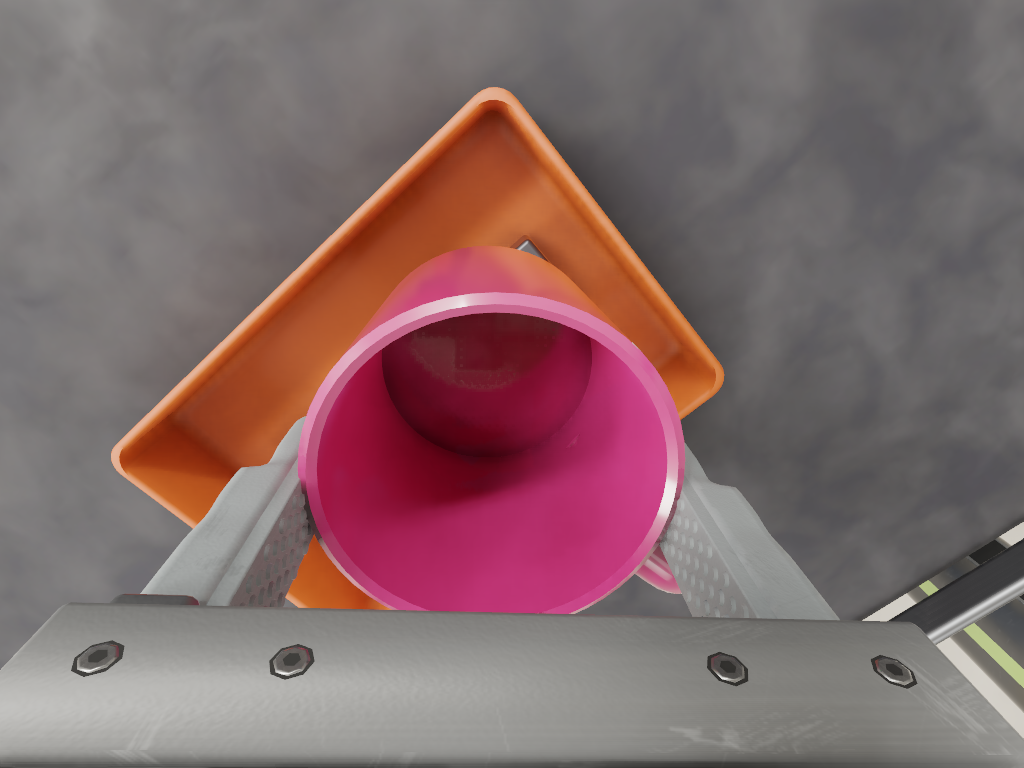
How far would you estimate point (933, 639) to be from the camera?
33.5 cm

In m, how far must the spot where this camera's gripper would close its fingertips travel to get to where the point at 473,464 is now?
0.049

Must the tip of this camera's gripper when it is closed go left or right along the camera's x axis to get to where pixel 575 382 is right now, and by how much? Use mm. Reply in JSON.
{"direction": "right", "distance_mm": 29}

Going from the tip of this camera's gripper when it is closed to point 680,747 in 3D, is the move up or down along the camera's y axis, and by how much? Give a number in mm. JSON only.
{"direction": "down", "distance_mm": 17}

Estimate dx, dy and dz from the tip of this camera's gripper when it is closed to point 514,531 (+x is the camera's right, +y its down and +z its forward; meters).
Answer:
(0.007, 0.025, 0.011)

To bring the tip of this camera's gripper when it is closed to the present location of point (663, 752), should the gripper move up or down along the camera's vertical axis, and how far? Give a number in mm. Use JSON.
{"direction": "down", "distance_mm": 17}

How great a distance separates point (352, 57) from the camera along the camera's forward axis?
0.233 metres

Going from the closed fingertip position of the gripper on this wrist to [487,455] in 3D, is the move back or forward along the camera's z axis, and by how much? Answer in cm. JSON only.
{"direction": "forward", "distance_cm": 5.3}

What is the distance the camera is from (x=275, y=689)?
6.1 cm

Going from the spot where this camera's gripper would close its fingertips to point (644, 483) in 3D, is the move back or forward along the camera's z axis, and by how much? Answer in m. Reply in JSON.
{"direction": "back", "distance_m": 0.018}

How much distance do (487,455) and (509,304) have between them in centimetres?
11.2

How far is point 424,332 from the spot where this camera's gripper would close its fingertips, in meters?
0.057

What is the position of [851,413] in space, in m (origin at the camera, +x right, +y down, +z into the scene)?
(0.180, 0.016, 0.305)

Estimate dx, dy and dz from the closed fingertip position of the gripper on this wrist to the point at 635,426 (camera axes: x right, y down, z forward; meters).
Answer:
(0.039, -0.009, -0.009)

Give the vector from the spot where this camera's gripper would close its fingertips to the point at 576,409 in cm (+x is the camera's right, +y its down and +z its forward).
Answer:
(3.0, -1.1, 4.9)

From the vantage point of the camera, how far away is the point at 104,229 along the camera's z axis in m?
0.252

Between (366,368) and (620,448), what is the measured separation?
0.078m

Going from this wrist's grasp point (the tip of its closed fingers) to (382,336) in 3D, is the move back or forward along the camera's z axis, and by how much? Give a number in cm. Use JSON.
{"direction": "back", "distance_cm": 4.9}

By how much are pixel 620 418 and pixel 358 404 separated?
0.076 meters

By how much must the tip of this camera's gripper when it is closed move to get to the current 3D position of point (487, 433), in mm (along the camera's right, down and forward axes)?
(-3, -2, 50)
